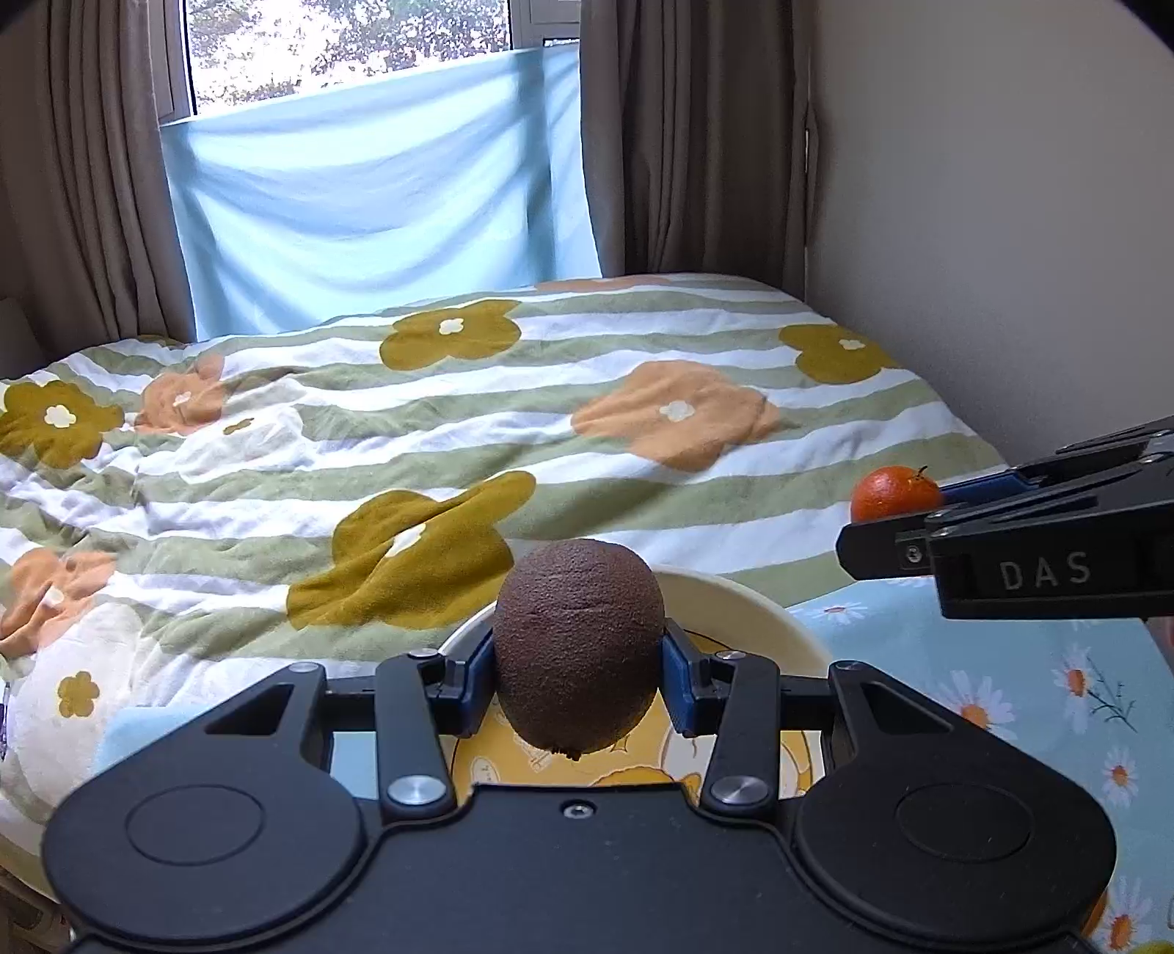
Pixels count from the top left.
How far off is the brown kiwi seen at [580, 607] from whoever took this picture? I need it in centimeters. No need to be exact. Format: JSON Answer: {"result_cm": 12}
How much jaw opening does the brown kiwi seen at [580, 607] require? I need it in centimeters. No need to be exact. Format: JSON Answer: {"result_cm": 4}
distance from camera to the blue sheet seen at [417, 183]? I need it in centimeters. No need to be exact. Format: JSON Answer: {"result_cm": 116}
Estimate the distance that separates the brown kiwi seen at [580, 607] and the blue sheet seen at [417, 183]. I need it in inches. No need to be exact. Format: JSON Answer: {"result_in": 55}
